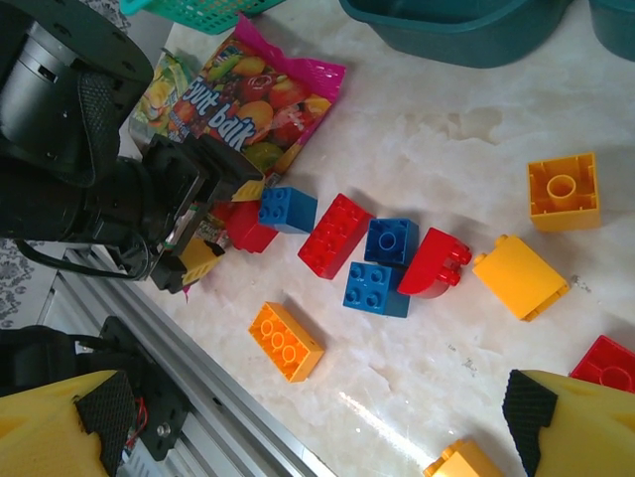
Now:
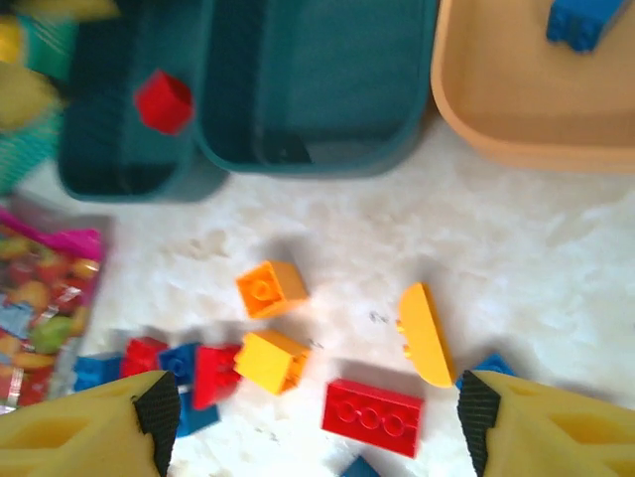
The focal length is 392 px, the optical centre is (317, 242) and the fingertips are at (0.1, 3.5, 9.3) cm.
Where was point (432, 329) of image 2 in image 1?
out of view
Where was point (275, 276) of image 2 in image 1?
[594, 177]
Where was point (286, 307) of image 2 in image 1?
[571, 224]
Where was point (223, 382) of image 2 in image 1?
[445, 278]
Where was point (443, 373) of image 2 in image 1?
out of view
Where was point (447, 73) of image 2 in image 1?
out of view
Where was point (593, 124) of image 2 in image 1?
out of view
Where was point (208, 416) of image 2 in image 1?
[396, 307]
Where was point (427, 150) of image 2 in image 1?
out of view
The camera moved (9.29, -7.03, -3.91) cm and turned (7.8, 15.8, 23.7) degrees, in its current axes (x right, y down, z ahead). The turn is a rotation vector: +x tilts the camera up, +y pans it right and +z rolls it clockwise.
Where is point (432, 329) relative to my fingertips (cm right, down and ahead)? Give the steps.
Match in image 1: out of view, so can't triangulate
Estimated depth ≈ 23.4 cm
Right of the camera = (x − centre x) × depth ÷ focal length = (432 − 317) × 23.4 ÷ 392 = 6.9 cm
Down from the camera = (y − centre y) × depth ÷ focal length = (329 − 242) × 23.4 ÷ 392 = 5.2 cm
From the fingertips = (right, down, depth) − fingertips = (6.9, 5.2, 23.4) − (0.1, 3.5, 9.3) = (6.8, 1.7, 14.1) cm
Between the fingers? no
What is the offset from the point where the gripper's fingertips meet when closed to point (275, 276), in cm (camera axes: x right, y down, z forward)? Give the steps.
Match in image 1: (594, 177)
Lens distortion: small
Without the rotation = (594, 177) rotated by (-7.8, -15.8, -23.7) degrees = (423, 165)
Parallax in x = 423 − 275 = 148 px
Pixels from centre = 423 − 317 = 106 px
Depth = (focal length × move right − pixels from centre × move ahead) ÷ parallax = (392 × 9.29 − 106 × (-3.91)) ÷ 148 = (3641.68 − (-414.46)) ÷ 148 = 4056.14 ÷ 148 = 27.4 cm
Right of the camera = (x − centre x) × depth ÷ focal length = (275 − 317) × 27.4 ÷ 392 = -2.9 cm
Down from the camera = (y − centre y) × depth ÷ focal length = (276 − 242) × 27.4 ÷ 392 = 2.4 cm
From the fingertips = (right, down, depth) − fingertips = (-2.9, 2.4, 27.4) − (0.1, 3.5, 9.3) = (-3.0, -1.1, 18.1) cm
Between the fingers? no
